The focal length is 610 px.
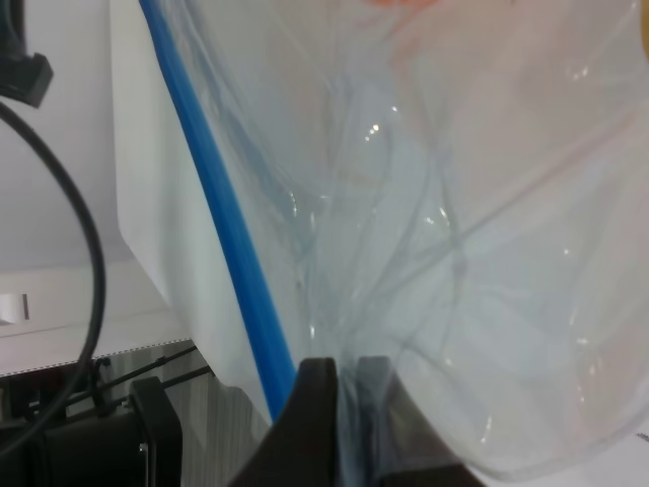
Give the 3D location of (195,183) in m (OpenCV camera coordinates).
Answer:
(-0.123, -0.062, 0.592)

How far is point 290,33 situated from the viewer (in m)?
0.40

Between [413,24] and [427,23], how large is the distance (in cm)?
1.0

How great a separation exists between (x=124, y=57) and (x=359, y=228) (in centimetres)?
54.4

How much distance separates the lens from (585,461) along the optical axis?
0.24 metres

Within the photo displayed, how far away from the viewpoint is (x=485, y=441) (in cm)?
28.4

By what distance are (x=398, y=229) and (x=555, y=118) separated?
0.11 m

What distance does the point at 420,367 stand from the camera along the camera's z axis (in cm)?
31.6

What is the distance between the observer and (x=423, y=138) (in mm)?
299

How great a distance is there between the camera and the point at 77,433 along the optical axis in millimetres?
587

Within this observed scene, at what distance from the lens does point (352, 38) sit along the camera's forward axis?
34.2 cm

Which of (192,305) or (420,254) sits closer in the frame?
(420,254)

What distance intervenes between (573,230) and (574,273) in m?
0.02

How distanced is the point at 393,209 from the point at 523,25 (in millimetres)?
112

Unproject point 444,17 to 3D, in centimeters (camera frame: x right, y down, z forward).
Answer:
(5.5, -10.4, 27.8)

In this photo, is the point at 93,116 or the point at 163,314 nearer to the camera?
the point at 93,116

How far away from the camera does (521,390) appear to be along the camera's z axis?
264 millimetres

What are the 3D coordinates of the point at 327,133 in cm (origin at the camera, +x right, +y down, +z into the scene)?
(0.3, -6.9, 37.0)

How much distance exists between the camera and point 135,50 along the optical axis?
2.349 feet

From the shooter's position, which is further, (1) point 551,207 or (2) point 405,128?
(2) point 405,128

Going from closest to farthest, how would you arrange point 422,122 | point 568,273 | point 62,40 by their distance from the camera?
point 568,273 → point 422,122 → point 62,40

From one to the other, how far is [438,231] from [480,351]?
2.34 inches

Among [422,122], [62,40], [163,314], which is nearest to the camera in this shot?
[422,122]
